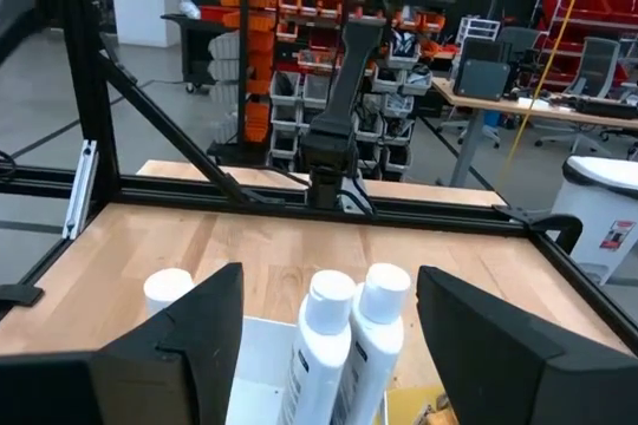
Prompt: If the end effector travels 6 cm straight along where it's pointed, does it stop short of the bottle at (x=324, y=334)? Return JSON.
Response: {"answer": true}

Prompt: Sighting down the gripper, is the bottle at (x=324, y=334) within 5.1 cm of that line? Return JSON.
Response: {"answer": false}

